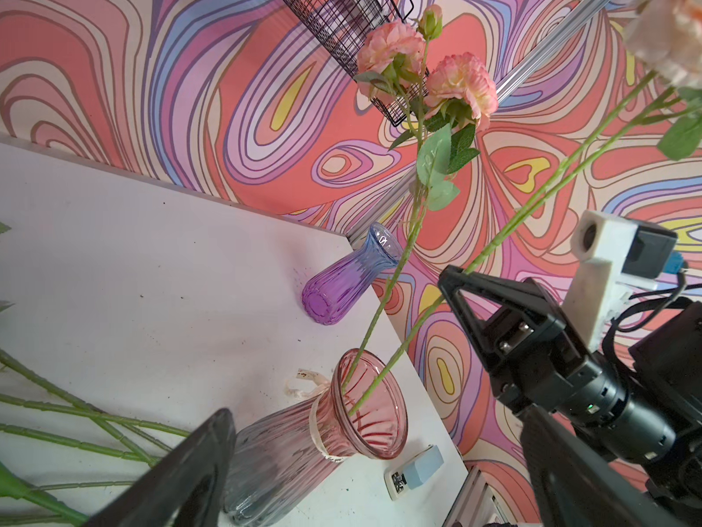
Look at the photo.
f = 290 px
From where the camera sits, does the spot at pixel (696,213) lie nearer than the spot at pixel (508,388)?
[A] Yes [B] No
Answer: B
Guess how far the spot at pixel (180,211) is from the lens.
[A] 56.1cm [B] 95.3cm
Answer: A
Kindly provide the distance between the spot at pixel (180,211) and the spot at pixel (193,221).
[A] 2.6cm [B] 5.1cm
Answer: A
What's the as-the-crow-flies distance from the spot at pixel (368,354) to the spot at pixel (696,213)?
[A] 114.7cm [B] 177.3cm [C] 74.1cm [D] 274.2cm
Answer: C
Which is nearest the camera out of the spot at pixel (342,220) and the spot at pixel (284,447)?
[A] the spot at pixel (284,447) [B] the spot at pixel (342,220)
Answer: A
